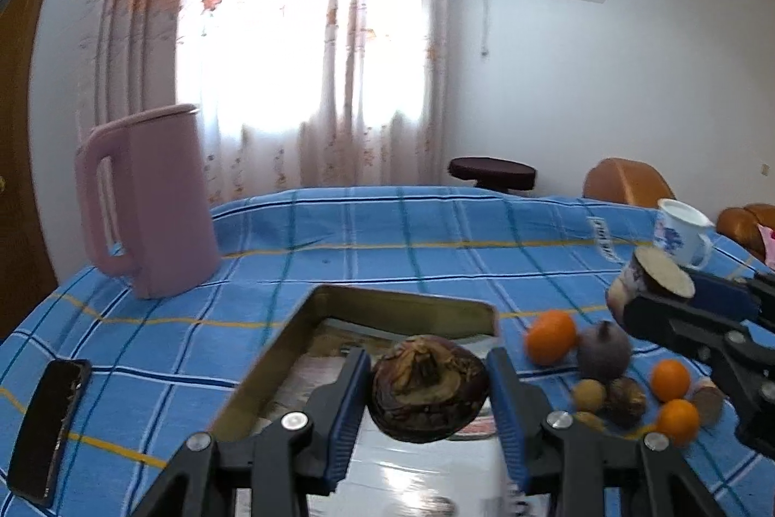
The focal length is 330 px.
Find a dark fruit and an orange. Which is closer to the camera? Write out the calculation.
Dark fruit: pixel (429, 388), depth ≈ 9.8 cm
Orange: pixel (669, 381), depth ≈ 20.2 cm
Compare the depths: 9.8 < 20.2
Closer: dark fruit
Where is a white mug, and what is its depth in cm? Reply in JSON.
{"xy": [681, 228], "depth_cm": 40.0}
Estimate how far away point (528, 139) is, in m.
2.350
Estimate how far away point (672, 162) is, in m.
1.976
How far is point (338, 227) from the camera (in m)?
0.436
